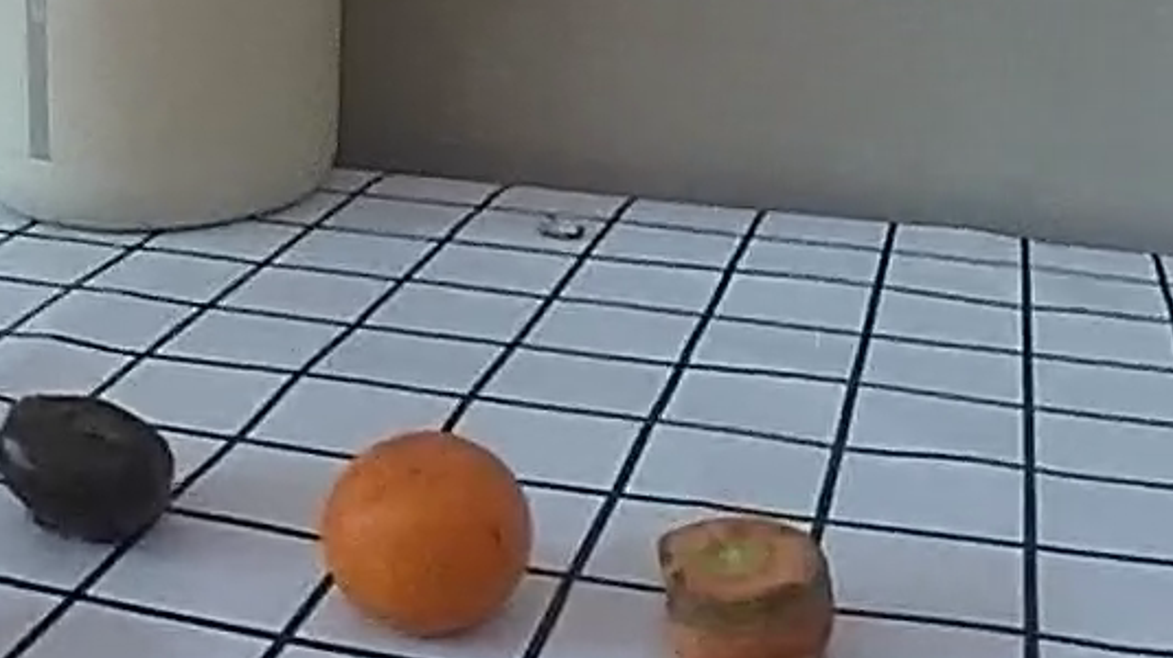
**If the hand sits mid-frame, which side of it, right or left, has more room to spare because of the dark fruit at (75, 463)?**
right

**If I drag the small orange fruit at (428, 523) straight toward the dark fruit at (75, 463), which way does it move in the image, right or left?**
left

